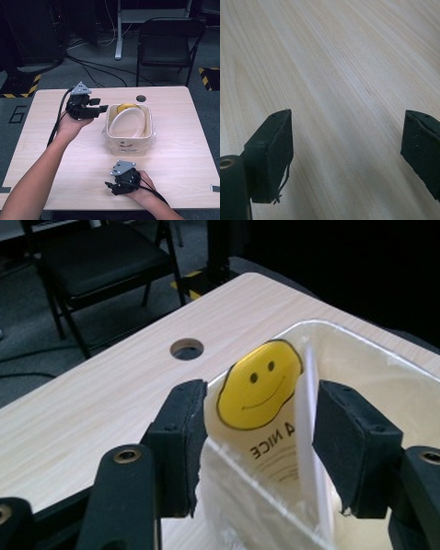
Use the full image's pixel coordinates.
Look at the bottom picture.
Query: Would you mind estimating how wide the yellow smiley sticker seen at (258,384) is?
[A] 0.04m [B] 0.09m
Result: B
